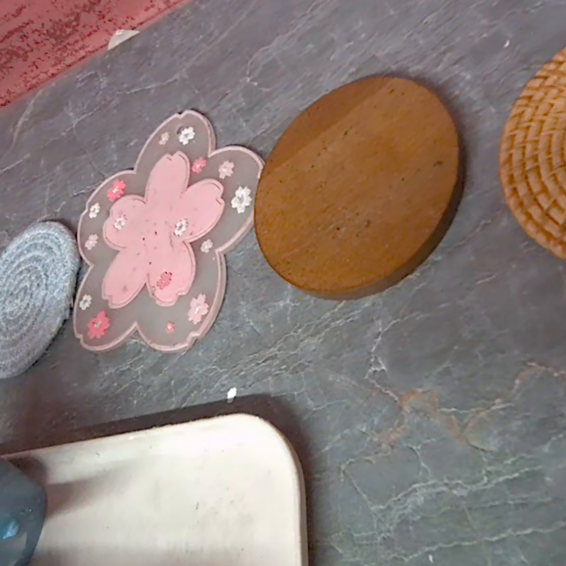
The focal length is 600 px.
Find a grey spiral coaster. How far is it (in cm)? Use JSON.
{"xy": [18, 315], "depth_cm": 41.2}
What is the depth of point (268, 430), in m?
0.274
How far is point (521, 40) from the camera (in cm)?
27.9
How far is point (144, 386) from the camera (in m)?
0.336
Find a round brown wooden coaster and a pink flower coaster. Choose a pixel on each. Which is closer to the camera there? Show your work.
Round brown wooden coaster: at (358, 190), depth ≈ 28.7 cm
Pink flower coaster: at (170, 212), depth ≈ 36.8 cm
Depths: 28.7 < 36.8
Closer: round brown wooden coaster
